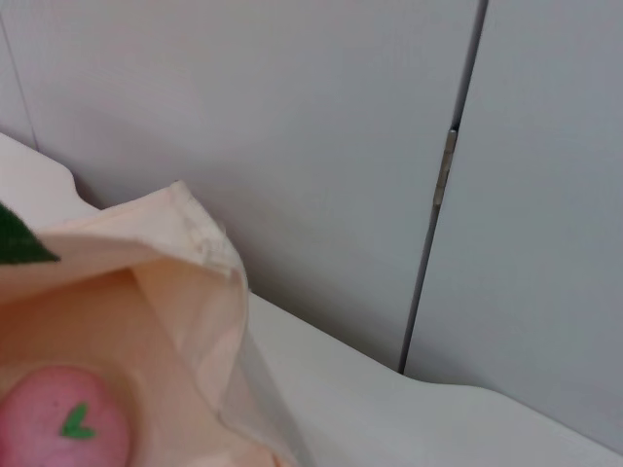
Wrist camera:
How far into the scene is pixel (291, 162), counting from the camera, in centimetres? Reply in plain English.
Answer:
Approximately 38.4 centimeters.
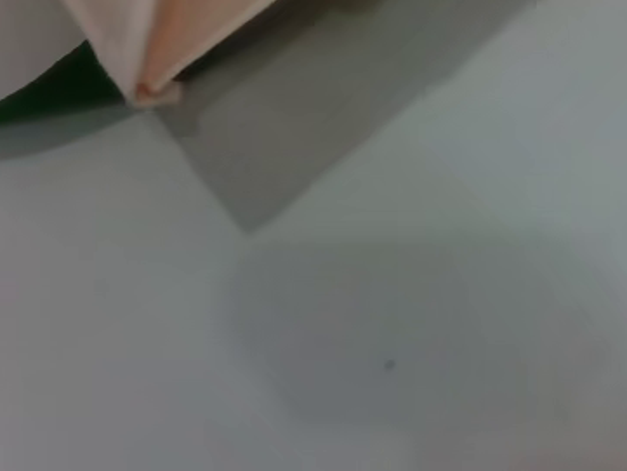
How far into the scene is pixel (214, 318), counting from the camera, in centimetres? Reply in plain English.
Answer:
Approximately 31.4 centimeters.
